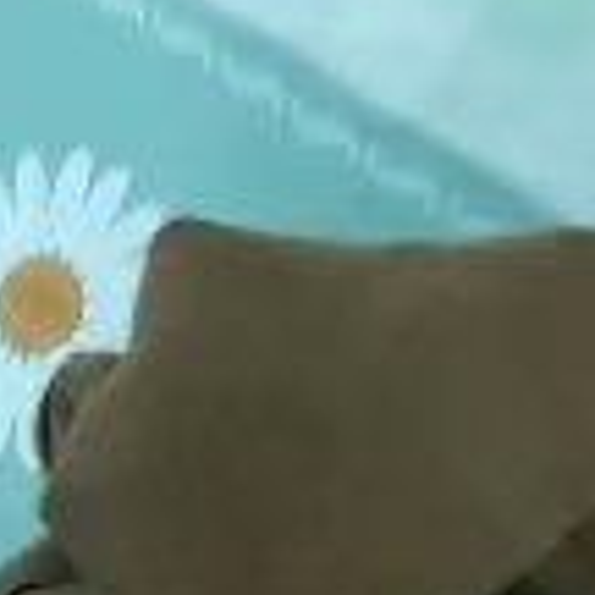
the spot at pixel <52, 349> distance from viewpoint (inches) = 18.8
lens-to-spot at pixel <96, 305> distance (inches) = 18.6
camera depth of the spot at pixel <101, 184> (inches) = 19.1
